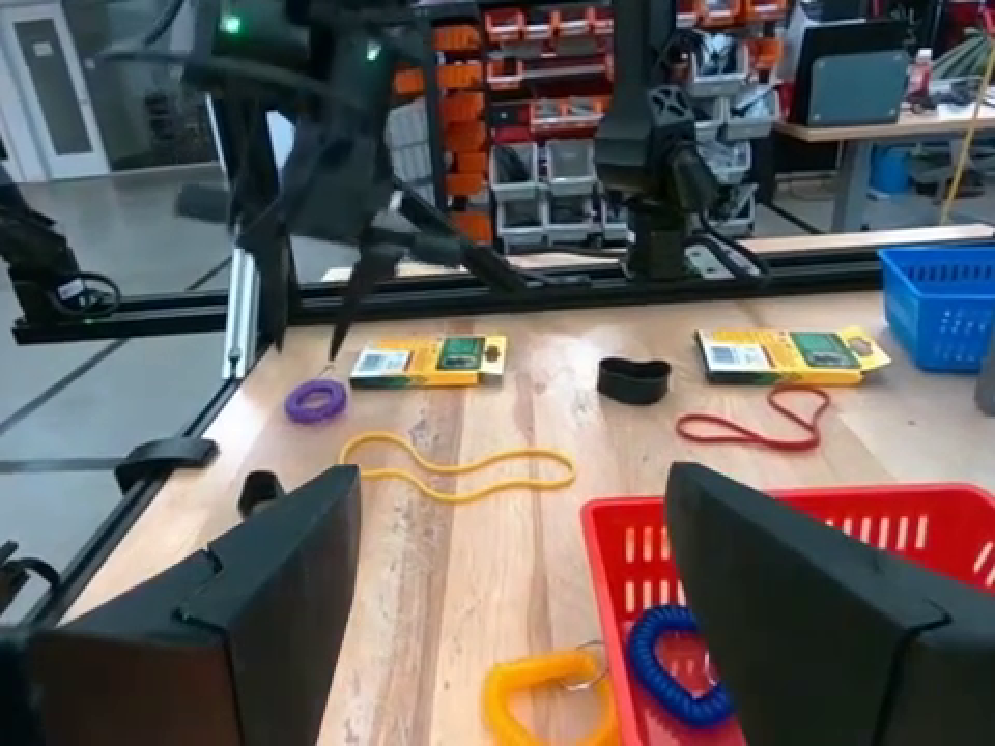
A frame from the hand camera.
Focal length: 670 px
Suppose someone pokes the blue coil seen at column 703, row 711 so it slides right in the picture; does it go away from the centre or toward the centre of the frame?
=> away from the centre
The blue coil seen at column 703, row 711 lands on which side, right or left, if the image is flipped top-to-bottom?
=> right
